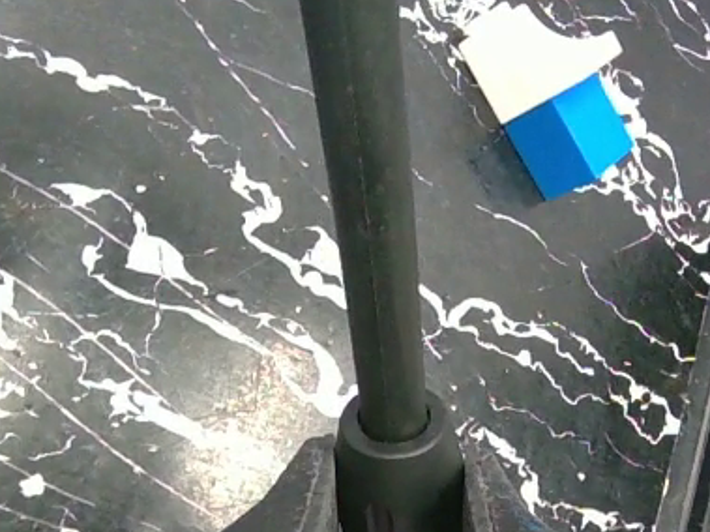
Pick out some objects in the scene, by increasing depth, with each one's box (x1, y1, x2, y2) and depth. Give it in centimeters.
1. white block: [457, 4, 622, 124]; 30.3 cm
2. blue block: [506, 75, 633, 200]; 30.4 cm

